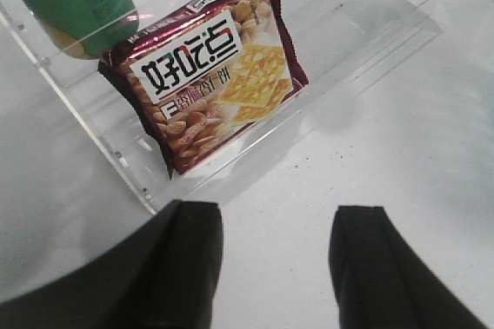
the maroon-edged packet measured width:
13.3 centimetres.
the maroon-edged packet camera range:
31.7 centimetres.
